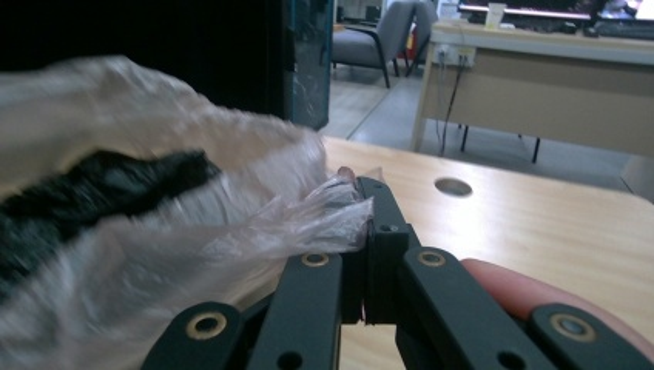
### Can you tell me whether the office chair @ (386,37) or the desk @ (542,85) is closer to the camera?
The desk

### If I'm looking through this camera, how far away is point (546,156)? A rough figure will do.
Around 2.1 m

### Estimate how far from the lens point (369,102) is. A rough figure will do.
Around 2.8 m

